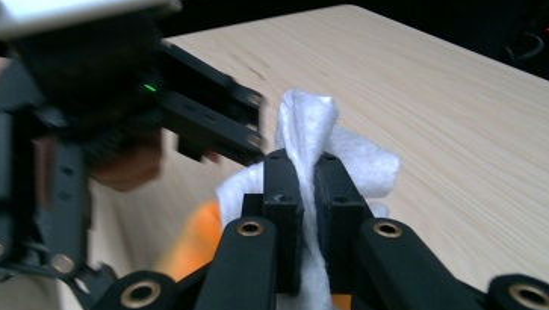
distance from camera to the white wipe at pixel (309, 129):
4in.
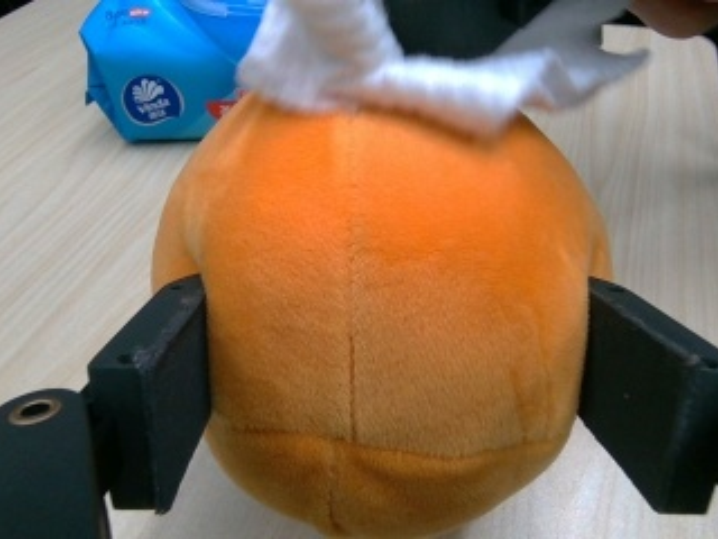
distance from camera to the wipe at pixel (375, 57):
3in.
